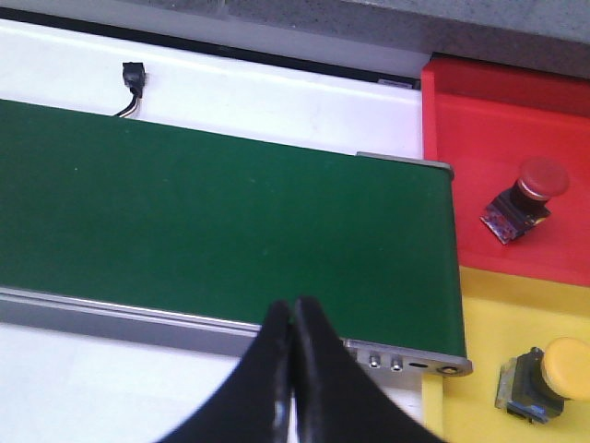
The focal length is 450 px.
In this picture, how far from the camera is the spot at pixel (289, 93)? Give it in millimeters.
492 mm.
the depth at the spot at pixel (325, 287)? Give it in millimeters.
295 mm.
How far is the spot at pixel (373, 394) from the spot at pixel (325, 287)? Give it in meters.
0.224 m.
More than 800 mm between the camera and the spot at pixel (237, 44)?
No.
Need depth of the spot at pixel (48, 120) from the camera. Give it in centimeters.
34.9 cm.
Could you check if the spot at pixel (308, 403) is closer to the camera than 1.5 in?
No.
